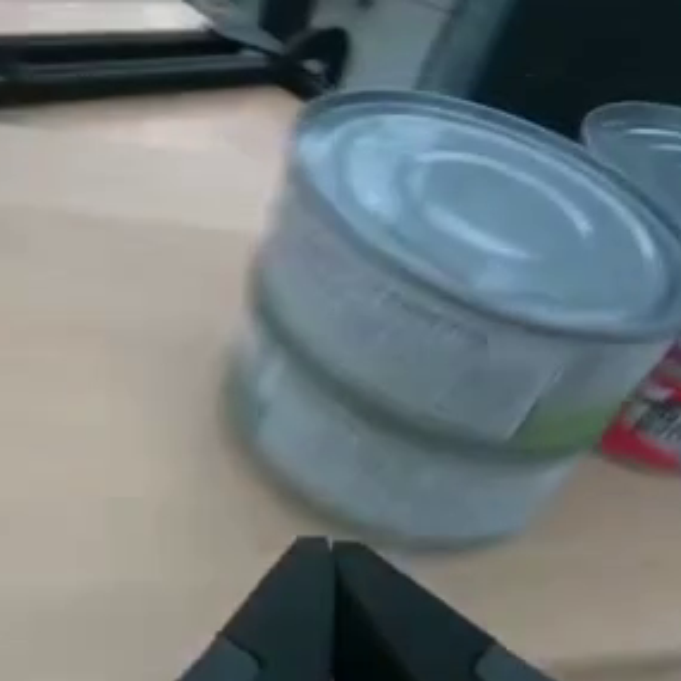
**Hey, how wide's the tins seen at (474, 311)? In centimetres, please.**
About 8 cm, judging by the image.

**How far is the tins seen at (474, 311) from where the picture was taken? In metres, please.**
It's 0.13 m away.

